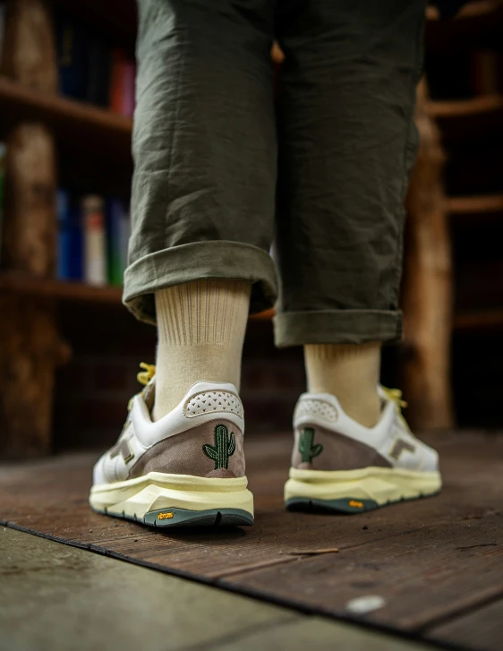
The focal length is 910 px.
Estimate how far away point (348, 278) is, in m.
0.868
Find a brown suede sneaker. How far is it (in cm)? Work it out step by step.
Position in the image: (177, 461)
Edges: (93, 508), (243, 425)
Span in pixels = sqrt((243 - 93)^2 + (508 - 425)^2) = 171 px
Actual span: about 14.6 cm
Depth = focal length * actual span / span in pixels = 910 * 14.6 / 171 = 77.7 cm
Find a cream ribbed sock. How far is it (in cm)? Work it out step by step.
Position in the image: (199, 337)
Edges: (157, 419), (225, 281)
Span in pixels = sqrt((225 - 157)^2 + (419 - 281)^2) = 154 px
Actual span: about 13.4 cm
Depth = focal length * actual span / span in pixels = 910 * 13.4 / 154 = 79.2 cm
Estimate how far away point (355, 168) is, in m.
0.867
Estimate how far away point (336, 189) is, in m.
0.867
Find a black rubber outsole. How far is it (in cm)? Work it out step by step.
Position in the image: (188, 518)
Edges: (95, 510), (252, 518)
Span in pixels = sqrt((252 - 95)^2 + (518 - 510)^2) = 157 px
Actual span: about 13.0 cm
Depth = focal length * actual span / span in pixels = 910 * 13.0 / 157 = 75.4 cm
